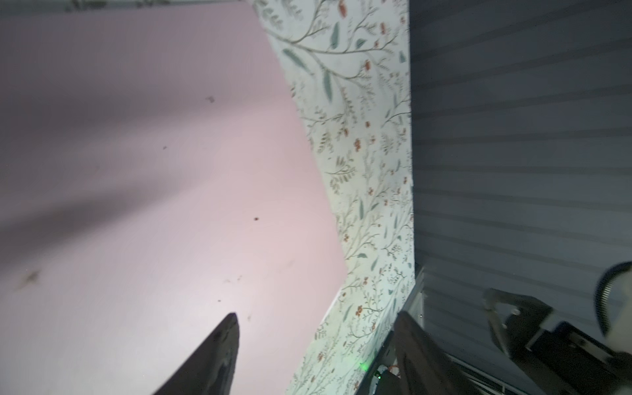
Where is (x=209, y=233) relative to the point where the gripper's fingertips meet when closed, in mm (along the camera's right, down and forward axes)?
(-82, -25, 77)

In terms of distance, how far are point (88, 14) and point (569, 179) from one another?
0.62 metres

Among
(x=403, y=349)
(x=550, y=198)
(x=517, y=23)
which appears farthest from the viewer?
(x=550, y=198)

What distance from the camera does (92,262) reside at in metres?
0.12

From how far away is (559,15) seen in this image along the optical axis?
337 millimetres

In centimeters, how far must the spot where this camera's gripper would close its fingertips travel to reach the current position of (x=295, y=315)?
17.6

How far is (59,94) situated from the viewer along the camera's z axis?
4.31 inches

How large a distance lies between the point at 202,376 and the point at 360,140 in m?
0.30

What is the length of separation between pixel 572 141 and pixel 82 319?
0.63 metres

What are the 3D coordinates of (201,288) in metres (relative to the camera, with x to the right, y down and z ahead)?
(-0.089, 0.065, 0.171)

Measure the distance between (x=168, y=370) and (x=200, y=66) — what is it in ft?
0.67

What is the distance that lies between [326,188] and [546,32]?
43.0 centimetres

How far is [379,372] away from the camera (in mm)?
421

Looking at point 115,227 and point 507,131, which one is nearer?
point 115,227

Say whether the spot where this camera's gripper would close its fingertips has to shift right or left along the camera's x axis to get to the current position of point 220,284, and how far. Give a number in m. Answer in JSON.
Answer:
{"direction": "left", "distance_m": 0.078}

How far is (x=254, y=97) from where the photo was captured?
189 mm

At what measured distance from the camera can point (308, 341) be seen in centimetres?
27.5

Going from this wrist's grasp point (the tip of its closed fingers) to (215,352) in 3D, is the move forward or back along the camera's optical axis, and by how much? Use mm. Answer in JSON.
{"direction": "back", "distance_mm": 23}

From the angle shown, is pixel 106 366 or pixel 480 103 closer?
pixel 106 366

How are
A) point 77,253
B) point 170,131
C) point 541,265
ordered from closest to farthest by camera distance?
1. point 77,253
2. point 170,131
3. point 541,265

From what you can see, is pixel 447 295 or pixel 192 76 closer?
pixel 192 76

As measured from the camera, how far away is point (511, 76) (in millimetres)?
392

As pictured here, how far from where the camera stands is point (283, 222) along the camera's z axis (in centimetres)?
22.6

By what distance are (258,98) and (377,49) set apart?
0.768 ft

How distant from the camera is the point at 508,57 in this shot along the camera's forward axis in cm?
38.6

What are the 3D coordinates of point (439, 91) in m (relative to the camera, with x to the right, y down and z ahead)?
(0.260, -0.211, 0.469)

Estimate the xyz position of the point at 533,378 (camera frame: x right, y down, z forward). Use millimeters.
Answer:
(211, 164, 215)
